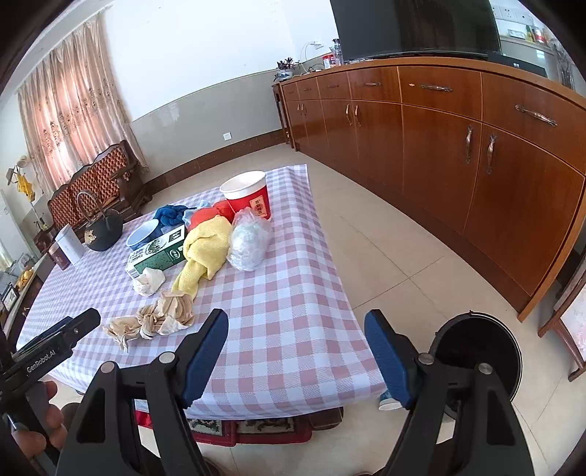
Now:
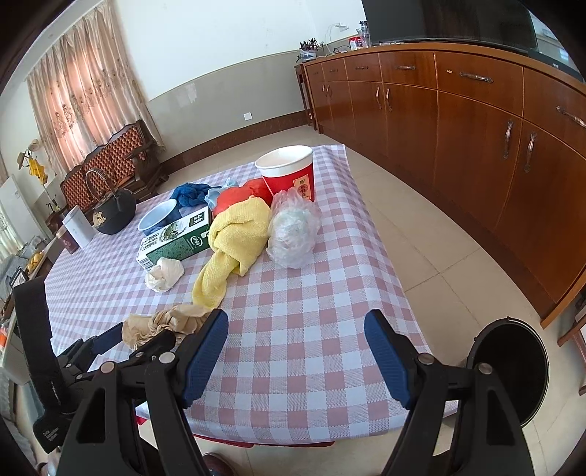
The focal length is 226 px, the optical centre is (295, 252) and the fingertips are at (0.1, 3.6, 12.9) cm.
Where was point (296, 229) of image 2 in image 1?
[247, 239]
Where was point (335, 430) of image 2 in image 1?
[275, 394]
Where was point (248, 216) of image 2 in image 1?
[213, 231]
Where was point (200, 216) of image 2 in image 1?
[178, 233]
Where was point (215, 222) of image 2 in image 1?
[188, 237]
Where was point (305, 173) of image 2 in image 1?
[259, 194]
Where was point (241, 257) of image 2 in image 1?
[209, 264]
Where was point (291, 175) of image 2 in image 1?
[248, 197]
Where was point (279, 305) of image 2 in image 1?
[236, 300]
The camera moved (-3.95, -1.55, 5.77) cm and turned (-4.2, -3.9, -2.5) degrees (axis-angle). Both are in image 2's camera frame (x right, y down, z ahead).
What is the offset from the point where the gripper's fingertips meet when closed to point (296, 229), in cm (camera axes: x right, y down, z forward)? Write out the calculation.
Match in image 1: (247, 239)
Lens distortion: small
Without the rotation = (247, 239) rotated by (4.2, 3.9, 2.5) degrees = (264, 221)
Shift in x = 264 − 296 = -32 px
Pixels from centre = 264 − 295 = -31 px
Depth = (focal length × move right − pixels from centre × move ahead) / shift = (226 × (-3.95) − (-31) × 5.77) / (-32) = (-892.7 − (-178.87)) / (-32) = -713.83 / (-32) = 22.3 cm
Right of the camera = (x − centre x) × depth / focal length = (296 − 295) × 22.3 / 226 = 0.1 cm
Down from the camera = (y − centre y) × depth / focal length = (229 − 252) × 22.3 / 226 = -2.3 cm
Offset = (right, down, depth) − fingertips = (0.1, -2.3, 22.3) − (0.1, 3.6, 12.9) = (0.0, -5.9, 9.4) cm
Between the fingers? no
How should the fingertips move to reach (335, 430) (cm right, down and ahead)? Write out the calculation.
Match in image 1: (275, 394)
Lens distortion: too large to triangulate
Estimated depth ≈ 12.2 cm
Right of the camera ≈ 2.8 cm
Down from the camera ≈ 12.7 cm
Offset = (right, down, depth) − fingertips = (2.8, 12.7, 12.2) − (0.1, 3.6, 12.9) = (2.7, 9.1, -0.7) cm
Between the fingers? no
